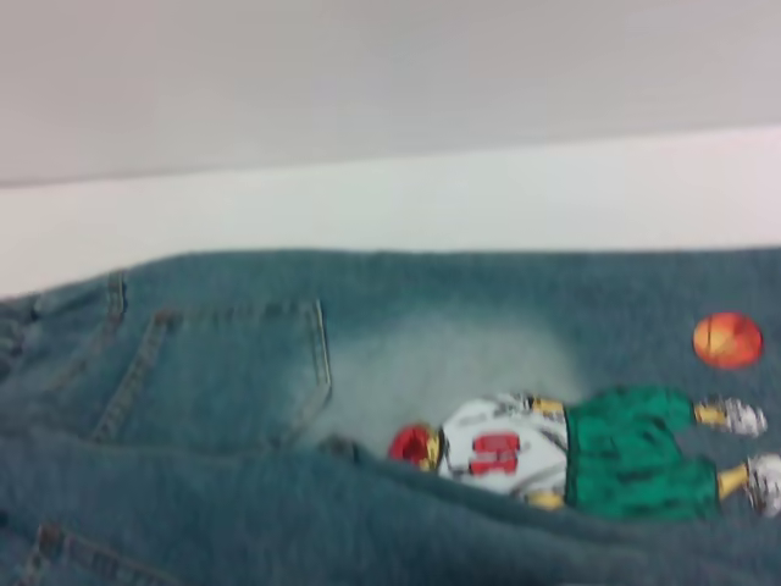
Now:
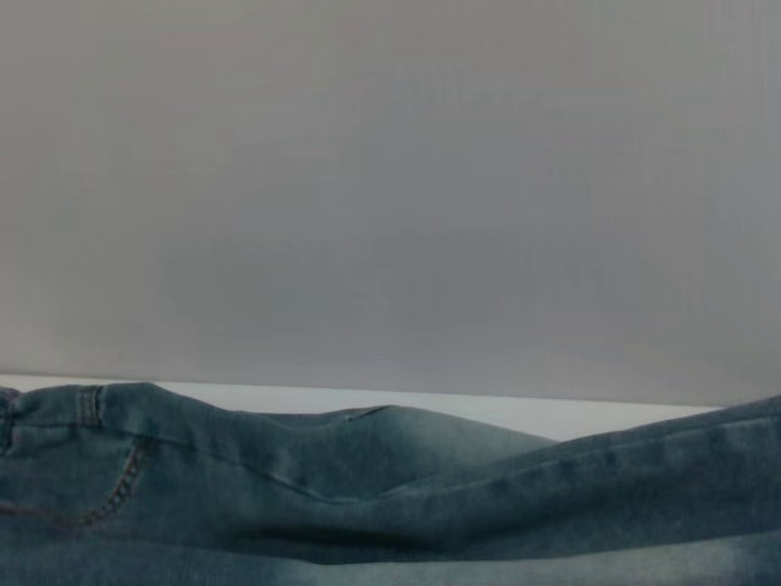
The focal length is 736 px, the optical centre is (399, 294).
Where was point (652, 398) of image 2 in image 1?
[629, 125]
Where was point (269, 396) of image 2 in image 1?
[284, 170]
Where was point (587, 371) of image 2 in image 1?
[570, 108]
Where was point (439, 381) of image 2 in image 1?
[437, 136]
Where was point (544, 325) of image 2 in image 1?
[528, 69]
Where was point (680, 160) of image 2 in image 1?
out of view
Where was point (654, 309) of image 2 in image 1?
[627, 39]
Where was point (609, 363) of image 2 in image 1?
[589, 97]
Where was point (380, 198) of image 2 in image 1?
out of view
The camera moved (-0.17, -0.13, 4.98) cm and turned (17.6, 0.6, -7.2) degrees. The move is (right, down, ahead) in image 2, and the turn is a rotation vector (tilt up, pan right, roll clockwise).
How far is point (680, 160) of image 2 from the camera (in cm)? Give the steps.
Same point in image 1: out of view, so can't triangulate
Estimated depth: about 32.6 cm
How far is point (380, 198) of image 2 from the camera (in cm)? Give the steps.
Same point in image 1: out of view, so can't triangulate
Estimated depth: about 38.9 cm
